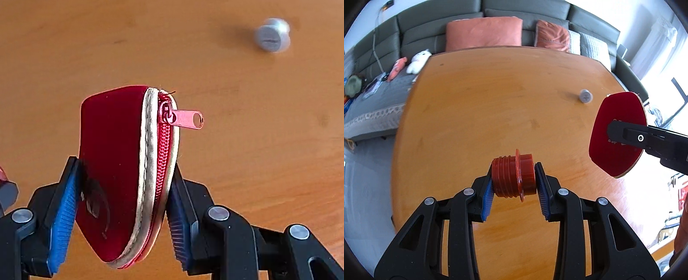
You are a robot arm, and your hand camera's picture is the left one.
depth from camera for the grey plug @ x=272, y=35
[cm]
24.6
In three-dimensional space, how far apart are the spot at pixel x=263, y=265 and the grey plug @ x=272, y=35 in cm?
23.1
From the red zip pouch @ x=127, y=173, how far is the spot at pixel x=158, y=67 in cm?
19.3
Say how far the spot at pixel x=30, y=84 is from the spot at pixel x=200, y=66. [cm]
18.8
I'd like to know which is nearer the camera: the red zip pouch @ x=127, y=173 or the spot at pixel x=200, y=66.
red zip pouch @ x=127, y=173
